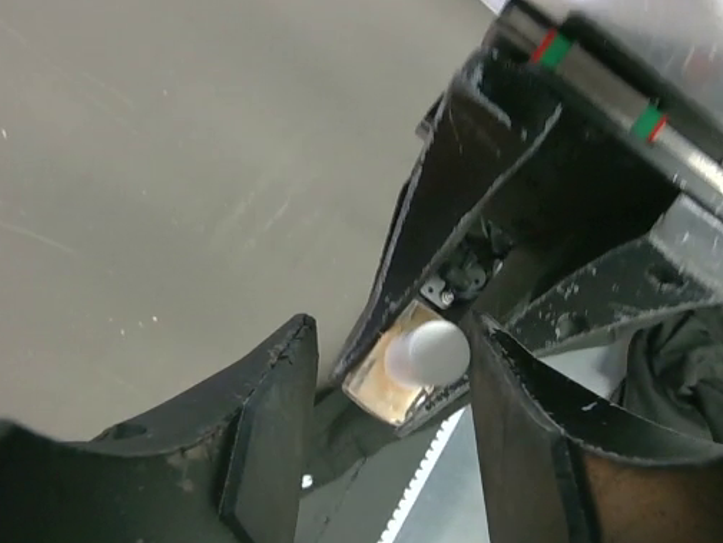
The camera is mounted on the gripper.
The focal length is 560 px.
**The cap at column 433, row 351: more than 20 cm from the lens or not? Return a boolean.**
false

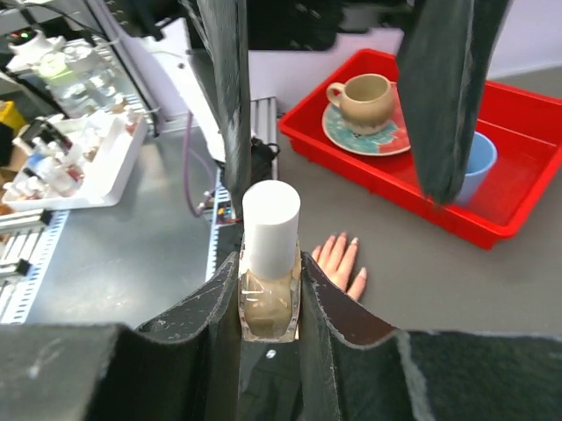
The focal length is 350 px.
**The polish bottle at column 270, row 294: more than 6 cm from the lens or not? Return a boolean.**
true

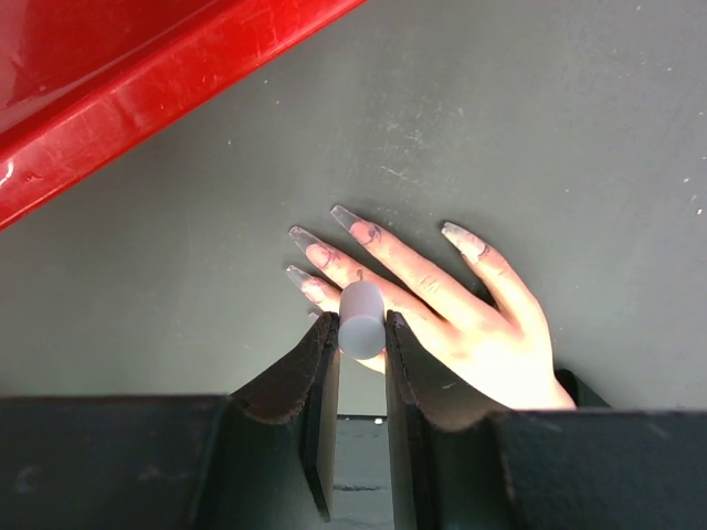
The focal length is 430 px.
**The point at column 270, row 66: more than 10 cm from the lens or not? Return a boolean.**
true

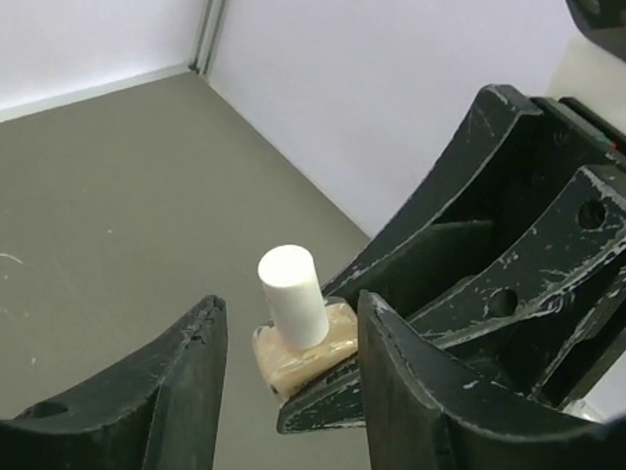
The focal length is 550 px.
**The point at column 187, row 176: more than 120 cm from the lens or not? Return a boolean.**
false

